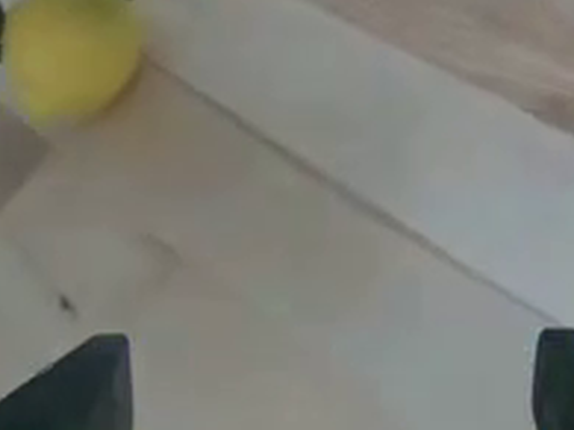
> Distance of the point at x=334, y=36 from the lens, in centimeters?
29.6 centimeters
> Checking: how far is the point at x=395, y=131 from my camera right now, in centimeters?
27.2 centimeters
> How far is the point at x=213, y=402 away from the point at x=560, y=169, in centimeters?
10.8 centimeters
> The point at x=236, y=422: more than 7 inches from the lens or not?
yes
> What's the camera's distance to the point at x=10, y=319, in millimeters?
291 millimeters
